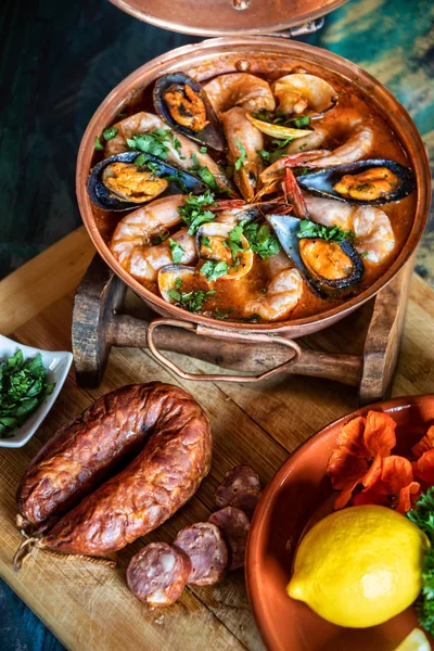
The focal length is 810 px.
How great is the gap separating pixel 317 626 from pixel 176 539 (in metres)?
0.51

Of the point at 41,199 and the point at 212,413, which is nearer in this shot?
the point at 212,413

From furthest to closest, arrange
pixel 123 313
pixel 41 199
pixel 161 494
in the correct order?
pixel 41 199 → pixel 123 313 → pixel 161 494

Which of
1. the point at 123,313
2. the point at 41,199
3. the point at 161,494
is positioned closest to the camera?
the point at 161,494

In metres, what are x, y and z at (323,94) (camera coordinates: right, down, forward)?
(0.37, -0.80, 2.82)

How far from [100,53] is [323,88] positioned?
1.55 meters

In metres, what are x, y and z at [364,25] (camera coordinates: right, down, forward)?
(0.69, -1.42, 3.81)

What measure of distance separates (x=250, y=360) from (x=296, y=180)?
0.62m

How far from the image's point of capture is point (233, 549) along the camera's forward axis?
2.46m

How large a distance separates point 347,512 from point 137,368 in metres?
1.11

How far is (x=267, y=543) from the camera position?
223 cm

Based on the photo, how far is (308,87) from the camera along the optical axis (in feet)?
9.27

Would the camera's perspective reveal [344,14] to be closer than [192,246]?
No

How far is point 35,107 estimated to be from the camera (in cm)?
388

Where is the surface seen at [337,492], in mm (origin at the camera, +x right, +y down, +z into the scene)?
(356, 490, 2377)

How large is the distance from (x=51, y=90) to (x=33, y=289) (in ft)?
4.33

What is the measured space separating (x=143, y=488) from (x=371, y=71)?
2.30 m

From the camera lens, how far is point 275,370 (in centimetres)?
255

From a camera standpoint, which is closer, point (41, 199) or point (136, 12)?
point (136, 12)

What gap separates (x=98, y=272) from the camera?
272cm

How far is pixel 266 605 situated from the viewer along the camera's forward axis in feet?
6.95

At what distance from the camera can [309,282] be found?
2.53 m

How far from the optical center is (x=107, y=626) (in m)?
2.43
